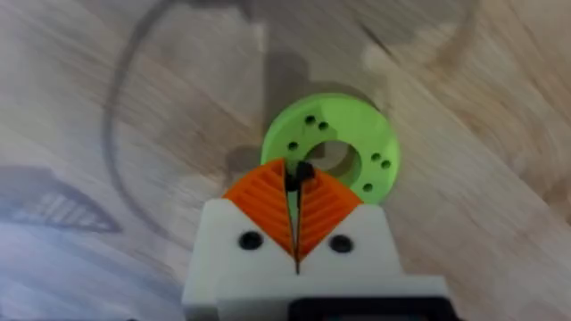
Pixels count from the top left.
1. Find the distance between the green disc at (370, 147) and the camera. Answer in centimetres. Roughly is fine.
Approximately 20 centimetres
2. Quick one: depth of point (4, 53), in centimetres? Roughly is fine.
Approximately 18 centimetres
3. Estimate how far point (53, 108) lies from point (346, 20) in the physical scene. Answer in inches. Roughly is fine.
Approximately 7 inches
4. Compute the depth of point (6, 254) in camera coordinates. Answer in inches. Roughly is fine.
Approximately 9 inches
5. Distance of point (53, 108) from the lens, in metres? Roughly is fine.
Approximately 0.20 metres
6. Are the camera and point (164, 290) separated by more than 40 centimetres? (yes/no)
No
